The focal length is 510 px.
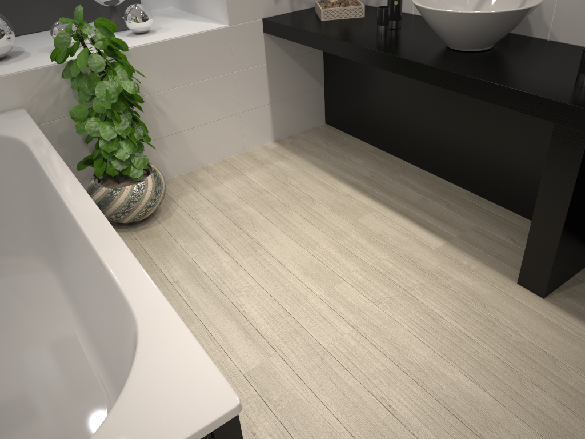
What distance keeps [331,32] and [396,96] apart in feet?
2.01

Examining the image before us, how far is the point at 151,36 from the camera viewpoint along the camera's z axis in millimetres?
2926

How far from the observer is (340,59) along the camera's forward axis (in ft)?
11.2

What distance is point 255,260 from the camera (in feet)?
8.15

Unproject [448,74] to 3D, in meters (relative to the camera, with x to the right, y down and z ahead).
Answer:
(0.66, -0.54, 2.13)

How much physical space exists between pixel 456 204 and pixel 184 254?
58.7 inches

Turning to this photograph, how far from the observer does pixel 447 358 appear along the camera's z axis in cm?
192

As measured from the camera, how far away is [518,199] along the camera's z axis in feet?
8.66

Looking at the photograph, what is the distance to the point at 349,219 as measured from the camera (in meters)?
2.73

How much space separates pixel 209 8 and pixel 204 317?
78.0 inches

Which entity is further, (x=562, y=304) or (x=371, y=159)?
(x=371, y=159)

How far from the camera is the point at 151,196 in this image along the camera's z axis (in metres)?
2.69

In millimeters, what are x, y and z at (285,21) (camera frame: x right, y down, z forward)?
(-43, -1094, 3054)

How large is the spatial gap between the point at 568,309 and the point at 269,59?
224cm

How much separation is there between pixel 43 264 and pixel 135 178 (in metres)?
0.61

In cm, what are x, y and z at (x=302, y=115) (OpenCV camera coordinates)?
(7, -63, 366)

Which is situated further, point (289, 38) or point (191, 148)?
point (191, 148)

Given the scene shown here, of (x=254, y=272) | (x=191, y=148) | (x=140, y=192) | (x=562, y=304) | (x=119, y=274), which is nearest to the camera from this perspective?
(x=119, y=274)

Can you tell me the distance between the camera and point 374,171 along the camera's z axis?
3.16 m

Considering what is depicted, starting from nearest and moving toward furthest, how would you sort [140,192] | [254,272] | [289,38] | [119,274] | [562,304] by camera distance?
[119,274], [562,304], [254,272], [140,192], [289,38]

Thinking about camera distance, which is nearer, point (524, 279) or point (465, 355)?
point (465, 355)

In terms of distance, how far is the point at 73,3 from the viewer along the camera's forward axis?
325 centimetres

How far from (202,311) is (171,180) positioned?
1.25m
